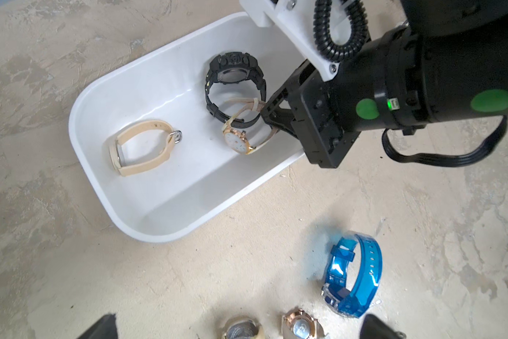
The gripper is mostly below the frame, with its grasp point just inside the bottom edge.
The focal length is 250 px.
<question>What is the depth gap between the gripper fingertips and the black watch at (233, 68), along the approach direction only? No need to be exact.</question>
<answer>The black watch at (233, 68) is 25cm ahead.</answer>
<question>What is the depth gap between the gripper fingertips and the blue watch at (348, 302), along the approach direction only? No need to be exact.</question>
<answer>The blue watch at (348, 302) is 9cm ahead.</answer>
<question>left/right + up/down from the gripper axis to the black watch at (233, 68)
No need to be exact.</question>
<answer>It's 1cm left and 7cm up in the gripper's frame.</answer>
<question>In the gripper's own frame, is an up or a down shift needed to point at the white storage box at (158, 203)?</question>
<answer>Move the gripper down.</answer>
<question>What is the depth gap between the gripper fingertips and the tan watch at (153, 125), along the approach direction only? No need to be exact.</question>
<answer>The tan watch at (153, 125) is 22cm ahead.</answer>
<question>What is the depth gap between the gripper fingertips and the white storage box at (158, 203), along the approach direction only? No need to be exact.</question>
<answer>The white storage box at (158, 203) is 17cm ahead.</answer>
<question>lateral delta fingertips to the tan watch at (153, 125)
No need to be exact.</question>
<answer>Probably 10cm left.</answer>
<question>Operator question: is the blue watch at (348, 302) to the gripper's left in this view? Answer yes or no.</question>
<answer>no</answer>
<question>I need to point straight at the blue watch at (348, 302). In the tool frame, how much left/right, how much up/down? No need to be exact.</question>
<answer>To line the gripper up with the blue watch at (348, 302) in its own frame, it should move 10cm right and 10cm down.</answer>
